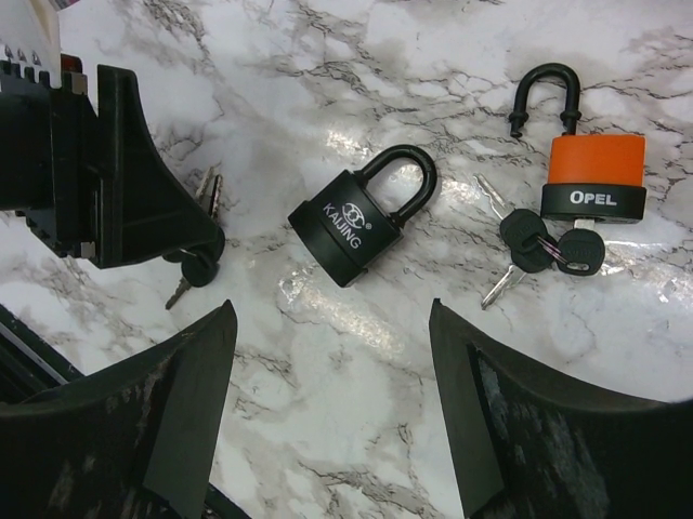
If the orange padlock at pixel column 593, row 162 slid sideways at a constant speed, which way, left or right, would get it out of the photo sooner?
right

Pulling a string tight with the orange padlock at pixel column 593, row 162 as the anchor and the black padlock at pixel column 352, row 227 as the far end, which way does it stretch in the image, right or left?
left

